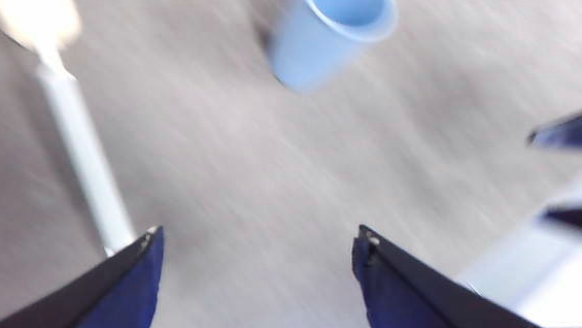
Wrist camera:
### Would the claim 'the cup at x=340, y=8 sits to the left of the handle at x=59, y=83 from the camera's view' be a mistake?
yes

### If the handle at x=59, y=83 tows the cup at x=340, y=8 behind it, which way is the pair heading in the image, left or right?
left

